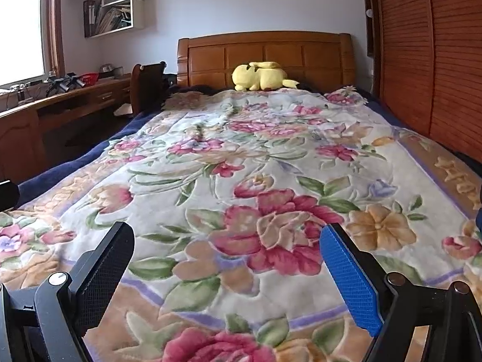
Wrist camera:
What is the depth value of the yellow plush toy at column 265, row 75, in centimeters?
167.0
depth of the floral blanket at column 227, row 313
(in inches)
11.9
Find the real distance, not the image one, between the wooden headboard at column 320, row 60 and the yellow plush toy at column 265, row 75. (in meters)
0.504
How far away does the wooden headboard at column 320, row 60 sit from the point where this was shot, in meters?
1.791
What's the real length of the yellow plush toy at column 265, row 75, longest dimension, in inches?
14.5
